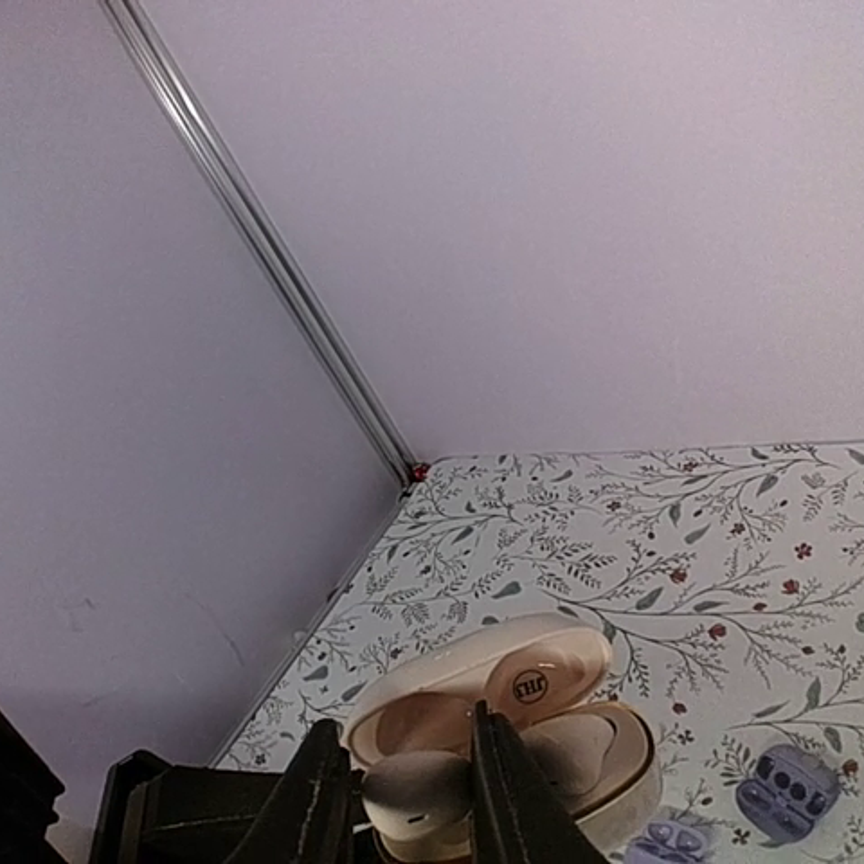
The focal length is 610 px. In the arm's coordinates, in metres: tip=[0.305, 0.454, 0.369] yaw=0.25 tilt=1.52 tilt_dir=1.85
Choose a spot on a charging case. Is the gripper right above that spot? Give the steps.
Charging case: pixel (620, 805)
Spot straight below the gripper: (412, 745)
Offset right in the picture ~ 0.028 m
Offset up in the picture ~ -0.012 m
Picture right, in the arm's axes = (cos(yaw), sin(yaw)) = (cos(0.25), sin(0.25)) = (0.969, 0.247)
Picture up, in the arm's axes = (-sin(yaw), cos(yaw)) = (-0.247, 0.969)
Move = offset right * picture right + offset up * picture up = 0.028 * (0.969, 0.247) + (-0.012) * (-0.247, 0.969) = (0.030, -0.005) m
Goal = tip + move = (0.305, 0.454) + (0.030, -0.005) = (0.335, 0.449) m
Length of the move = sqrt(0.030**2 + (-0.005)**2) = 0.030 m
Lined up (within 0.02 m)? 0.030 >= 0.02, so no
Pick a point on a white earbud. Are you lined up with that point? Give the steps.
White earbud: pixel (567, 746)
Spot straight below the gripper: (412, 745)
Offset right in the picture ~ 0.023 m
Offset up in the picture ~ -0.001 m
Picture right, in the arm's axes = (cos(yaw), sin(yaw)) = (cos(0.25), sin(0.25)) = (0.969, 0.247)
Picture up, in the arm's axes = (-sin(yaw), cos(yaw)) = (-0.247, 0.969)
Move = offset right * picture right + offset up * picture up = 0.023 * (0.969, 0.247) + (-0.001) * (-0.247, 0.969) = (0.023, 0.005) m
Goal = tip + move = (0.305, 0.454) + (0.023, 0.005) = (0.328, 0.459) m
Length of the move = sqrt(0.023**2 + 0.005**2) = 0.024 m
Lined up (within 0.02 m)? 0.024 >= 0.02, so no
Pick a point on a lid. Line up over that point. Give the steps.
Lid: pixel (531, 665)
Spot straight below the gripper: (412, 745)
Offset right in the picture ~ 0.021 m
Offset up in the picture ~ 0.013 m
Picture right, in the arm's axes = (cos(yaw), sin(yaw)) = (cos(0.25), sin(0.25)) = (0.969, 0.247)
Picture up, in the arm's axes = (-sin(yaw), cos(yaw)) = (-0.247, 0.969)
Move = offset right * picture right + offset up * picture up = 0.021 * (0.969, 0.247) + 0.013 * (-0.247, 0.969) = (0.017, 0.018) m
Goal = tip + move = (0.305, 0.454) + (0.017, 0.018) = (0.322, 0.472) m
Length of the move = sqrt(0.017**2 + 0.018**2) = 0.025 m
Lined up before the move (within 0.02 m)? 0.025 >= 0.02, so no
